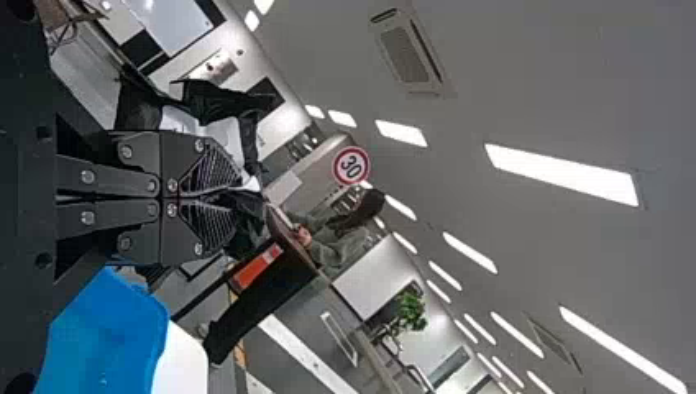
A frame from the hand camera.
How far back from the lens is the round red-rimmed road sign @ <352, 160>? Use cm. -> about 417.1 cm
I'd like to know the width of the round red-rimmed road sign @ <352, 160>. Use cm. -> about 40.4 cm
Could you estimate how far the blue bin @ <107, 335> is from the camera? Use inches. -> about 22.7 in
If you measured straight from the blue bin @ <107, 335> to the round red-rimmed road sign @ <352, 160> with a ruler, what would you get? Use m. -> about 3.674 m
